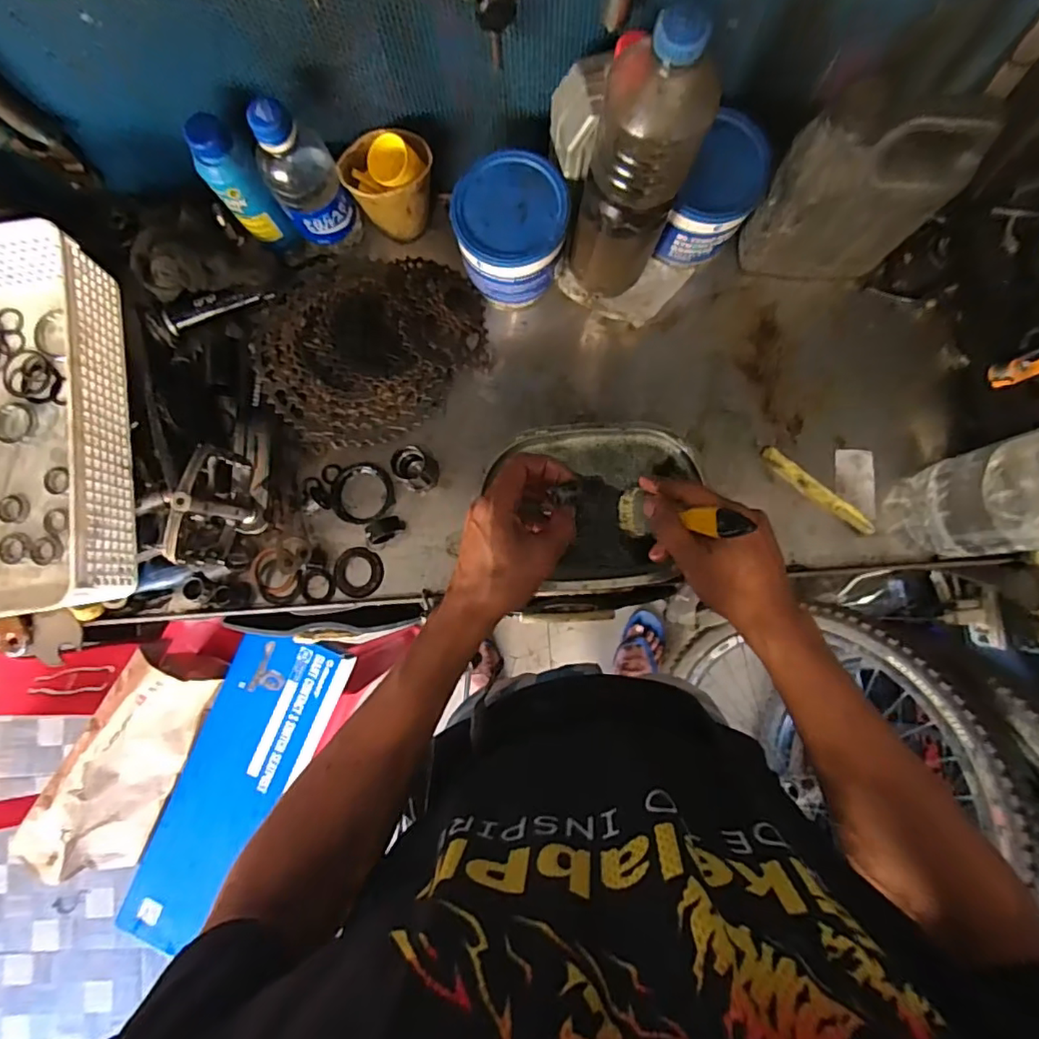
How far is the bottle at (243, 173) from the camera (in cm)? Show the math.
Edge pixels: (189, 117), (288, 248)
True size ≈ 15.0 cm
Apparent size = √((288 − 189)² + (248 − 117)²) = 164 px
Focal length ≈ 580 px
Depth = focal length × true size / apparent size = 580 × 15.0 / 164 = 53.0 cm
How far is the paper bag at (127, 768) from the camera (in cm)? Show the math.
Edge pixels: (181, 676), (50, 886)
True size ≈ 36.6 cm
Apparent size = √((181 − 50)² + (886 − 676)²) = 248 px
Depth = focal length × true size / apparent size = 580 × 36.6 / 248 = 85.6 cm
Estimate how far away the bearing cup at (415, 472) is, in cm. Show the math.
Edge pixels: (390, 469), (440, 469)
True size ≈ 4.7 cm
Apparent size = 440 − 390 = 50 px
Depth = focal length × true size / apparent size = 580 × 4.7 / 50 = 54.5 cm
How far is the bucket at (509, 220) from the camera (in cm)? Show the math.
Edge pixels: (509, 150), (509, 307)
True size ≈ 14.9 cm
Apparent size = 307 − 150 = 157 px
Depth = focal length × true size / apparent size = 580 × 14.9 / 157 = 55.0 cm
